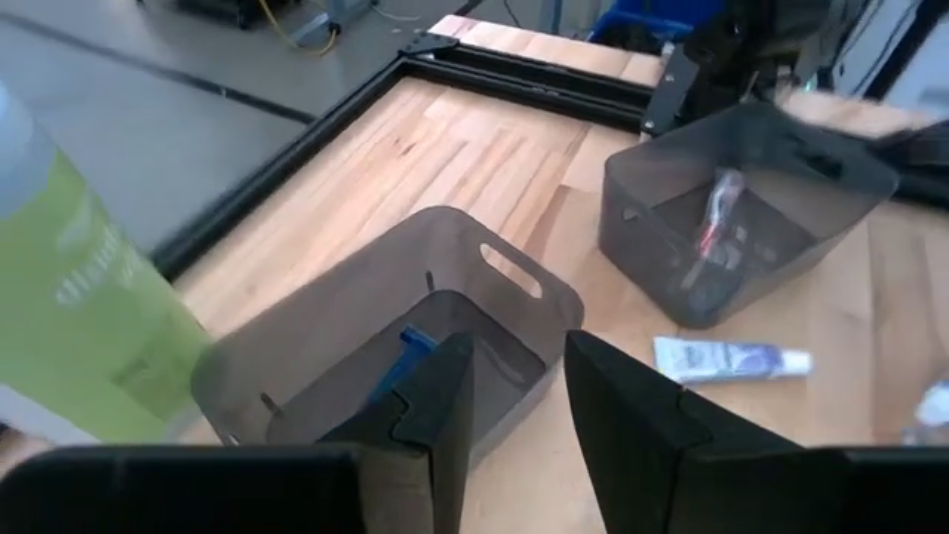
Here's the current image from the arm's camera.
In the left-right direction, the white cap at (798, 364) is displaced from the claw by 21.1 centimeters to the right.
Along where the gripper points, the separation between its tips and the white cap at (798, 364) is 19.2 centimeters.
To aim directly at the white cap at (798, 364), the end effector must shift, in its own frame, down.
